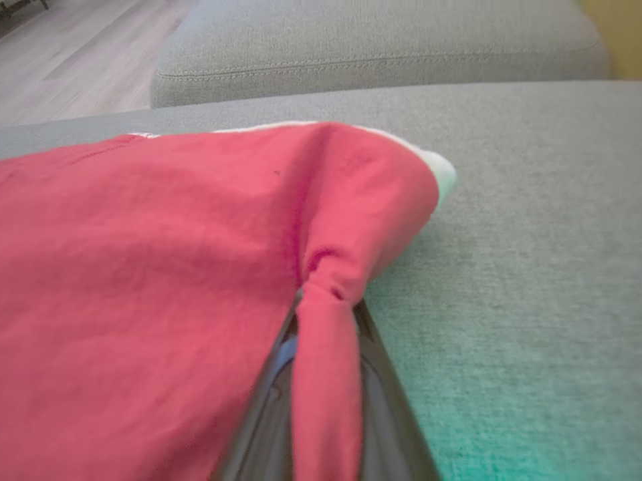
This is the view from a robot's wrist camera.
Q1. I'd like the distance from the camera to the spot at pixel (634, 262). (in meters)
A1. 0.114 meters

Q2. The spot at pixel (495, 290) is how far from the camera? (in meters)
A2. 0.110 meters

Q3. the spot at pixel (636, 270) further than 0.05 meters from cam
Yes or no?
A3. yes

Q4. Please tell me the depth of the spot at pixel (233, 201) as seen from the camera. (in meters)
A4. 0.107 meters

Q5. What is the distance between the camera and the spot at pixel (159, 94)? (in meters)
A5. 0.401 meters

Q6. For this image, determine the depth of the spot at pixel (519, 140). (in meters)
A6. 0.171 meters

